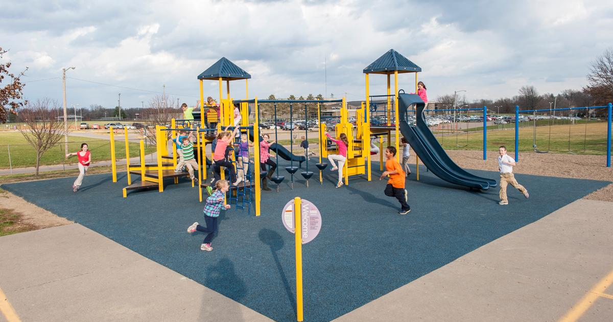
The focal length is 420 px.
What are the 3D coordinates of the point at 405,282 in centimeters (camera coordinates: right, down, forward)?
(133, 163, 566)

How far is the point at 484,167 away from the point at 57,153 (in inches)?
1087

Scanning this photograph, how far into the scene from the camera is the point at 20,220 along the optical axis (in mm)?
9789

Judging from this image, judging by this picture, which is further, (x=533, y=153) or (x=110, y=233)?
(x=533, y=153)

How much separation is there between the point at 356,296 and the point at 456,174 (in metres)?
8.53

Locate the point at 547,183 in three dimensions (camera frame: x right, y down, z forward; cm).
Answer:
(742, 70, 1302)

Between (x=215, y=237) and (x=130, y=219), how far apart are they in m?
2.93

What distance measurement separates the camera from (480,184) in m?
11.9

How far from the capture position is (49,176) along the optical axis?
57.2ft

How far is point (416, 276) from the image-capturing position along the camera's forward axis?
19.3ft

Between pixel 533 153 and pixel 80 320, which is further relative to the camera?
pixel 533 153

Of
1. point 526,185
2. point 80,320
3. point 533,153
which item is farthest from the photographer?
point 533,153

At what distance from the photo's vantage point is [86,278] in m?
6.04

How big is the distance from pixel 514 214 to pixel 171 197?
29.7 ft

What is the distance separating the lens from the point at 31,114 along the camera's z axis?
2173cm

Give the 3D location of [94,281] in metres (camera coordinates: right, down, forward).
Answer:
(-2.96, 1.69, 5.91)

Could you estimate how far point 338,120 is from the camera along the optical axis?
20953mm

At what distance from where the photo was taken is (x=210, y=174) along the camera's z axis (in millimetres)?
17094

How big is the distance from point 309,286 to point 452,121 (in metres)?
64.5

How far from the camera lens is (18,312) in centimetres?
501

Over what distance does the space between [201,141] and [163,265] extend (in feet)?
28.8

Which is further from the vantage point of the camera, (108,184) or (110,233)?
(108,184)

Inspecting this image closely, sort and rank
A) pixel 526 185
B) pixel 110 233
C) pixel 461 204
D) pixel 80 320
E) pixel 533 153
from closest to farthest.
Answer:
pixel 80 320
pixel 110 233
pixel 461 204
pixel 526 185
pixel 533 153
